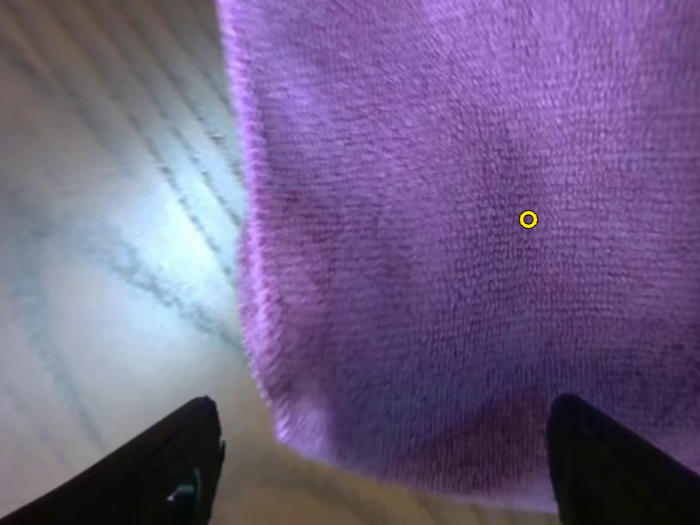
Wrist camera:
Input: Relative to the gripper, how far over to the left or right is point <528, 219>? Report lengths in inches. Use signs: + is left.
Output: -1.3
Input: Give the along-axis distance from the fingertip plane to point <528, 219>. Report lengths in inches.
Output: 1.0
